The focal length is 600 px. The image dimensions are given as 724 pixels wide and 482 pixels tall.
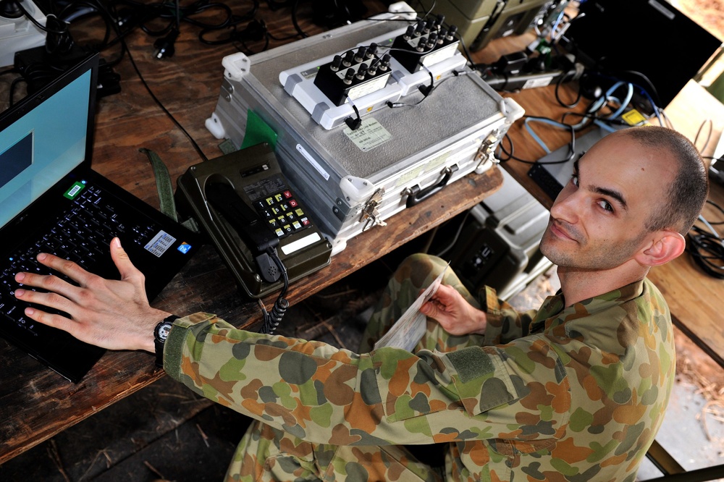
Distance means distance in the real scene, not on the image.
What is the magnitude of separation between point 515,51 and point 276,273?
4.41 ft

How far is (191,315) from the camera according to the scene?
1.11 m

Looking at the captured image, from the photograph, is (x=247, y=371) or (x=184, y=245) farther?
(x=184, y=245)

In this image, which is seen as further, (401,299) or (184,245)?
(401,299)

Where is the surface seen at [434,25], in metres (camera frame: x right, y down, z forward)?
(0.18, -0.54, 1.53)

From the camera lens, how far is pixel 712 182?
207 cm

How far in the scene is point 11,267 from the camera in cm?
107

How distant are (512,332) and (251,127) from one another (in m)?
0.84

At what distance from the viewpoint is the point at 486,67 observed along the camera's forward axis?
197 centimetres

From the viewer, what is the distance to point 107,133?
1.41m

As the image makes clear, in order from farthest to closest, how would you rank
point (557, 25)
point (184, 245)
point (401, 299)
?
point (557, 25), point (401, 299), point (184, 245)

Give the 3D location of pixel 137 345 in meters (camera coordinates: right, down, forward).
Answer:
(-0.40, 0.19, 1.08)

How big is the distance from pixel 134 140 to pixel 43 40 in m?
0.32

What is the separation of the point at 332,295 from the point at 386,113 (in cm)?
105

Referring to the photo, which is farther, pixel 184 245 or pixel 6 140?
pixel 184 245

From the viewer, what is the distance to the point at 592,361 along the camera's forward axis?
1.13 meters

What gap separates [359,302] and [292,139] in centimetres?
114

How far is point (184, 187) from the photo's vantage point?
4.21ft

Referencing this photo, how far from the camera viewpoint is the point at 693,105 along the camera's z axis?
7.35ft

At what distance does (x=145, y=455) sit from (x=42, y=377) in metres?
0.84

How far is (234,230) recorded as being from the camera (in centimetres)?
125

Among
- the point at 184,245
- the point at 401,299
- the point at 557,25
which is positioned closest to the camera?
the point at 184,245

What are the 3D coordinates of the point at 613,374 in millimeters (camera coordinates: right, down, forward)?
(473, 251, 1135)
